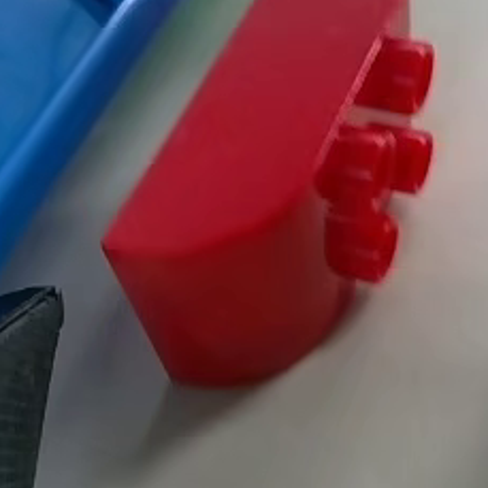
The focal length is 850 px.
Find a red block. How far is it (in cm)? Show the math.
Location: (265, 167)
Endpoints: (194, 98), (398, 227)
Apparent size = sqrt((398 - 194)^2 + (227 - 98)^2) = 241 px
Real size: about 2.8 cm
Distance from the camera = focal length * real size / apparent size = 850 * 2.8 / 241 = 9.9 cm
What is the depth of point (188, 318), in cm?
9.7
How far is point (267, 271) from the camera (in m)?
0.09
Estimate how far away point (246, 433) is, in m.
0.11
